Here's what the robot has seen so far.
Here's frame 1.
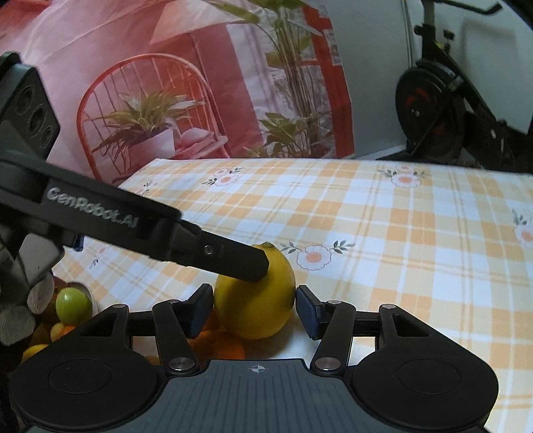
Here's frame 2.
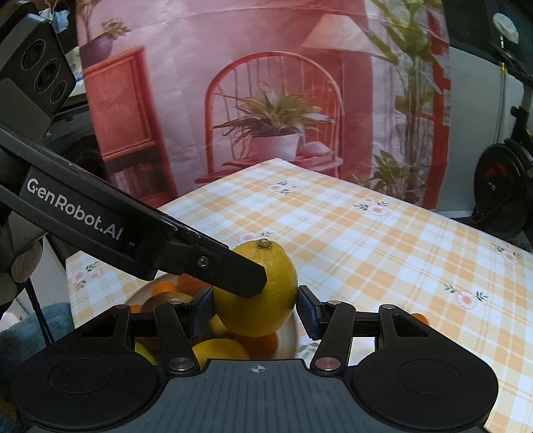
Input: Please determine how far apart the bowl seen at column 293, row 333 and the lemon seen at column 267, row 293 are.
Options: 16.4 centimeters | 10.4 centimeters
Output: 10.4 centimeters
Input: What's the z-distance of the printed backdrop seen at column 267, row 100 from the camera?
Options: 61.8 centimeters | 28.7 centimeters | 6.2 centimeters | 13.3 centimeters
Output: 61.8 centimeters
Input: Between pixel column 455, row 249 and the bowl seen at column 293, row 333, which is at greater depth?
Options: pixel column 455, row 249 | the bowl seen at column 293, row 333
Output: pixel column 455, row 249
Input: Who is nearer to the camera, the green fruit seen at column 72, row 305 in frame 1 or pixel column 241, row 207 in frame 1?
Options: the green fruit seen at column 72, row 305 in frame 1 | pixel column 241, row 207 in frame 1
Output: the green fruit seen at column 72, row 305 in frame 1
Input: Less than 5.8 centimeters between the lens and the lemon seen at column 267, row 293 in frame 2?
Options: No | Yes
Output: No
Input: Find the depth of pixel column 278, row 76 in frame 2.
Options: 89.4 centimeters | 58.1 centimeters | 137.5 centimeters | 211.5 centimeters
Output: 58.1 centimeters
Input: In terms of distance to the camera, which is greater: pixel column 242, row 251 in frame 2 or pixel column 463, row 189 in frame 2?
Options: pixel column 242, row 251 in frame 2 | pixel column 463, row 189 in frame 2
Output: pixel column 463, row 189 in frame 2
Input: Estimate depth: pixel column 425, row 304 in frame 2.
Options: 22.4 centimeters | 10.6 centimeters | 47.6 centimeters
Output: 22.4 centimeters
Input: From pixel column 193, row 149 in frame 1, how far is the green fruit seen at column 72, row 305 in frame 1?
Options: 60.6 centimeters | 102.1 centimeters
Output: 60.6 centimeters
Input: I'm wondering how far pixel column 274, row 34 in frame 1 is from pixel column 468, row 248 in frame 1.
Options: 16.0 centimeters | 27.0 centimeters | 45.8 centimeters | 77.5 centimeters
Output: 77.5 centimeters
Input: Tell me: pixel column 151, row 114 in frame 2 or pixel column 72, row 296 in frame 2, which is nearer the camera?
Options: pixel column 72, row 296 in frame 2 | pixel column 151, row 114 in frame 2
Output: pixel column 72, row 296 in frame 2
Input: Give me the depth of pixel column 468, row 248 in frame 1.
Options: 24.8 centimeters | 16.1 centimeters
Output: 16.1 centimeters
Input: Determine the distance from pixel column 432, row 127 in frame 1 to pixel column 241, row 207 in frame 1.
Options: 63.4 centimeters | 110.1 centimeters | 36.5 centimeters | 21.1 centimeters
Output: 110.1 centimeters
